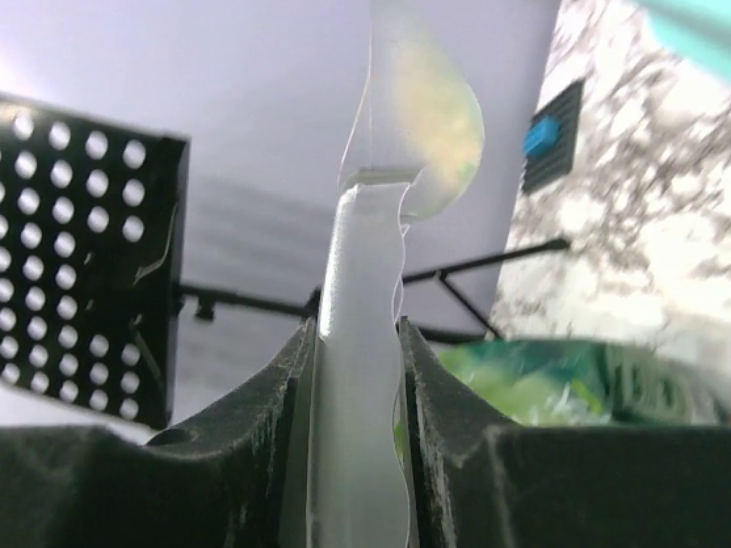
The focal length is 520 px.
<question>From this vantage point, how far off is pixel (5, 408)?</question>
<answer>731 mm</answer>
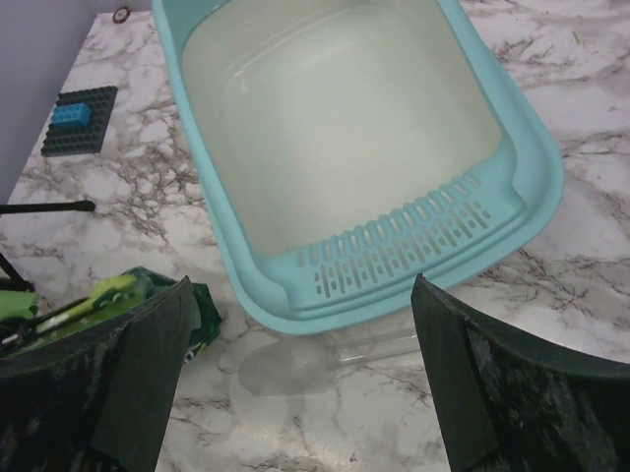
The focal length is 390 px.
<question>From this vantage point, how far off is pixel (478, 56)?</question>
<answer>341 mm</answer>
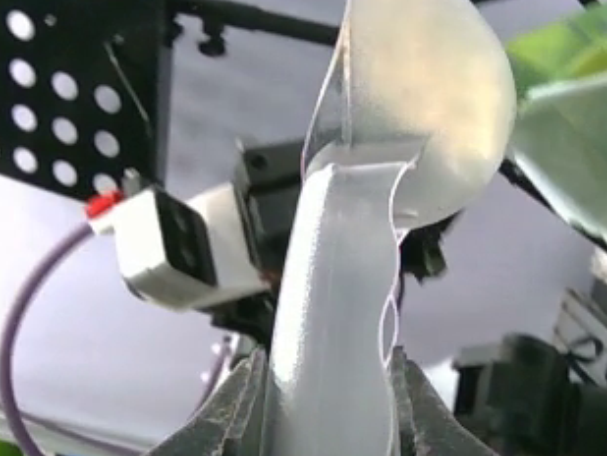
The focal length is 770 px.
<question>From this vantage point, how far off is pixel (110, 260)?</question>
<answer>853 mm</answer>
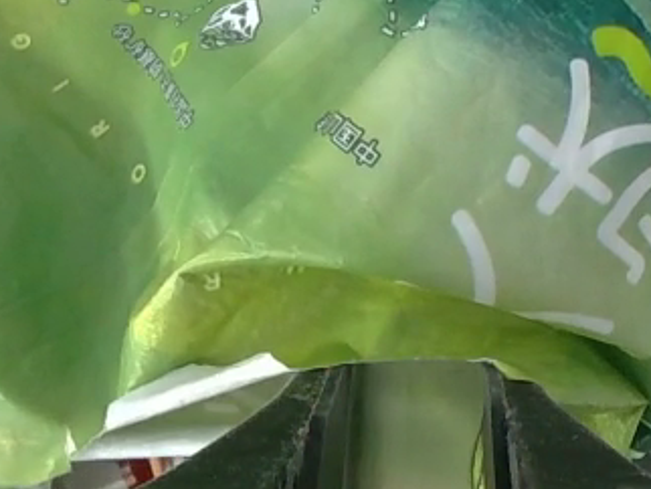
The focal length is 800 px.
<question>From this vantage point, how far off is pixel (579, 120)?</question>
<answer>106 mm</answer>
